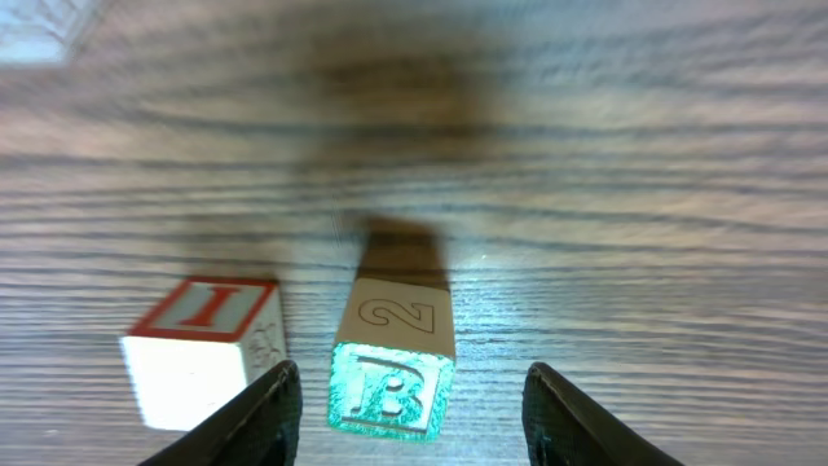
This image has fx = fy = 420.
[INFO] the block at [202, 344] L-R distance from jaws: 5.1cm to the left
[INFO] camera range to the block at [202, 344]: 10.2cm
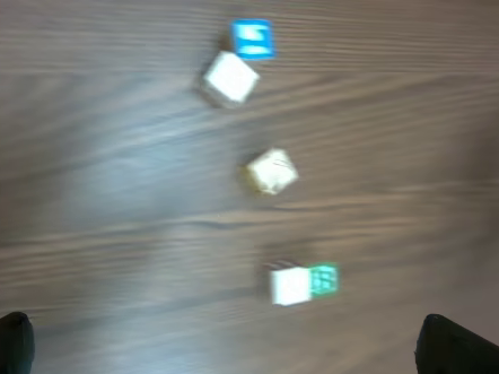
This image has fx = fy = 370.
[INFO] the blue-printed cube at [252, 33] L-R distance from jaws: 2.7cm to the right
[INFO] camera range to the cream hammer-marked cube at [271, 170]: 30.9cm
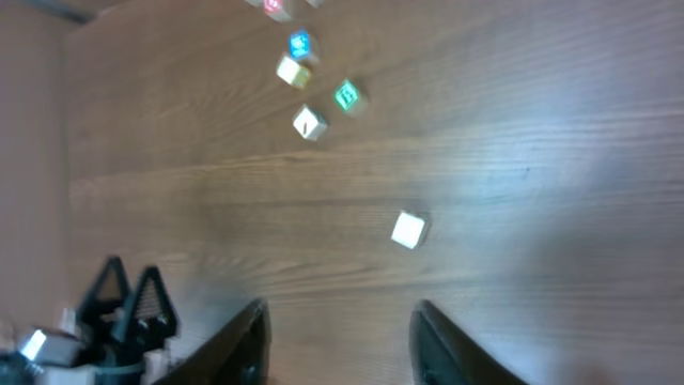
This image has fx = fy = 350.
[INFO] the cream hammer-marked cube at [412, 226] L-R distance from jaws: 8.1cm to the right
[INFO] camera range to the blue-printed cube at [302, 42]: 47.3cm
